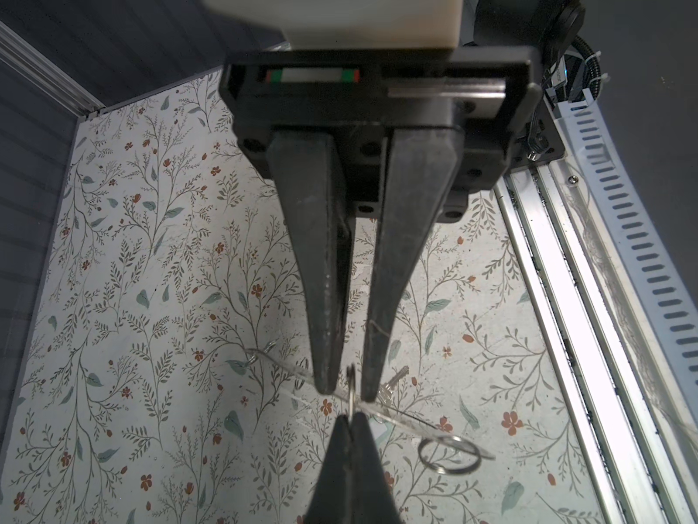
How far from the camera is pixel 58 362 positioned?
1.420ft

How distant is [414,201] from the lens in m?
0.086

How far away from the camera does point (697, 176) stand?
30.2 cm

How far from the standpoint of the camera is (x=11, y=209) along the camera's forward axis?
0.501 meters

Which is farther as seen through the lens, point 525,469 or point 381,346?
point 525,469

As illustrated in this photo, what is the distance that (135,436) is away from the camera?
0.369 meters

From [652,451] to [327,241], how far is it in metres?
0.350

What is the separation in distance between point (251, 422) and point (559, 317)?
0.350 meters

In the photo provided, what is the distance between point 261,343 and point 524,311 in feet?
0.985

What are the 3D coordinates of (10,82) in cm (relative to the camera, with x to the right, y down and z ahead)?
(-61.1, -30.2, 53.2)

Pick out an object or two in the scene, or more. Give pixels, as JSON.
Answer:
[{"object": "small split ring", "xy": [352, 384]}]

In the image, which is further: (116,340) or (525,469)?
(116,340)

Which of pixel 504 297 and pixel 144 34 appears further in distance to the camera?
pixel 144 34

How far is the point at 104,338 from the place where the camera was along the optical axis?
0.426 m

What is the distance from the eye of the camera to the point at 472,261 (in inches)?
13.12

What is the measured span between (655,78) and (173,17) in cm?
72.5

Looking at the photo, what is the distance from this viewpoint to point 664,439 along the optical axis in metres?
0.250

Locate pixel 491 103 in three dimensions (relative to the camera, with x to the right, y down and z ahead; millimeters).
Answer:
(44, -45, 90)
